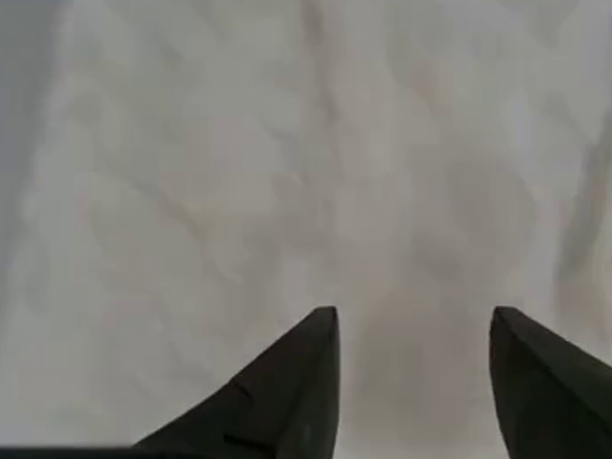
(1) How far is the towel at column 496, row 131 beyond where the jaws currently end, along the gripper axis?
Solution: 2.2 in
(2) Across and up/down, how far is the towel at column 496, row 131 from where the TCP is pointing?
Solution: Right by 1.0 in; up by 1.1 in
